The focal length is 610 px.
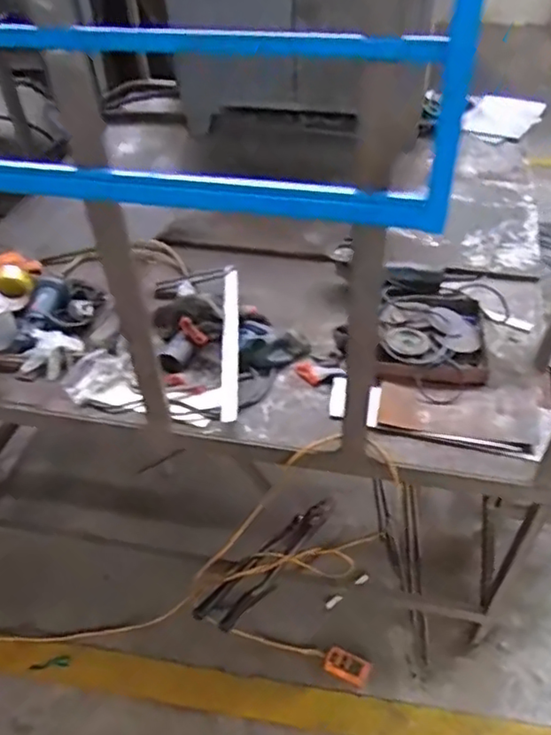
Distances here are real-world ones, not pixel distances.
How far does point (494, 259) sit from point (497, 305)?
0.27 metres

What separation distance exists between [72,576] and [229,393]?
33.81 inches

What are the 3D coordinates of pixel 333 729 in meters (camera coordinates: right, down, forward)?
(0.147, 0.916, 1.436)

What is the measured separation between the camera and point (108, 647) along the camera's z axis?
1.55 metres

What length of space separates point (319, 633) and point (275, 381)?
78.0cm

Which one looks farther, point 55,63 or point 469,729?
point 469,729

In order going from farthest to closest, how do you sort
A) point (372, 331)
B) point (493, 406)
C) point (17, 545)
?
point (17, 545) → point (493, 406) → point (372, 331)

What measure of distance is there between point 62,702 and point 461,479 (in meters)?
1.16

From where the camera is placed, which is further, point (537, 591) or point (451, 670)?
point (537, 591)

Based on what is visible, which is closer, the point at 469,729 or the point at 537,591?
the point at 469,729

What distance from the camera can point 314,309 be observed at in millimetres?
1580

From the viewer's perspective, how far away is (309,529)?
1.87 metres

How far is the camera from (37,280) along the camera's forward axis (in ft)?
5.80

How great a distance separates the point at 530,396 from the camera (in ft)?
4.14

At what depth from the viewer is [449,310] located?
1392 millimetres

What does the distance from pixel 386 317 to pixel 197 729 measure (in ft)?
3.58

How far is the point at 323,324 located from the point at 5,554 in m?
1.17

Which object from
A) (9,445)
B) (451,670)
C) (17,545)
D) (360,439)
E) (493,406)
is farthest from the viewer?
(9,445)

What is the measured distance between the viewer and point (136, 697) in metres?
1.45

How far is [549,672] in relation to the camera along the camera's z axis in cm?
149.5

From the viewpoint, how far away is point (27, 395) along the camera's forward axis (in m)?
1.41

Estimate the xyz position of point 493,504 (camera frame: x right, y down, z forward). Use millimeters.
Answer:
(646, 405, 1738)

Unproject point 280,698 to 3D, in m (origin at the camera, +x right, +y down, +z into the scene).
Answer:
(0.013, 0.855, 1.478)
